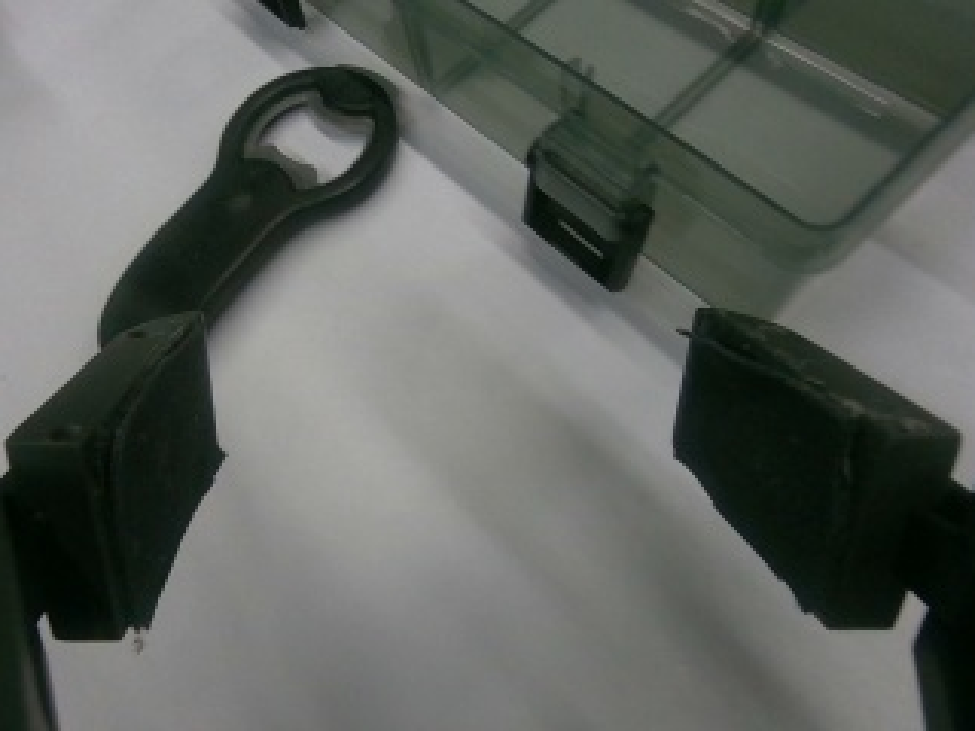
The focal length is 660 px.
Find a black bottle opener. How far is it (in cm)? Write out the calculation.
Position in the image: (263, 199)
Opposite edges: (102, 314), (380, 86)
Size in the image = √((380 − 102)² + (314 − 86)²) = 360 px
True size ≈ 9.0 cm
Depth = focal length × true size ÷ size in the image = 660 × 9.0 ÷ 360 = 16.5 cm
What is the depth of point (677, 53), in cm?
15.9
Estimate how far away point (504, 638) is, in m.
0.12
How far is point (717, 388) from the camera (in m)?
0.09
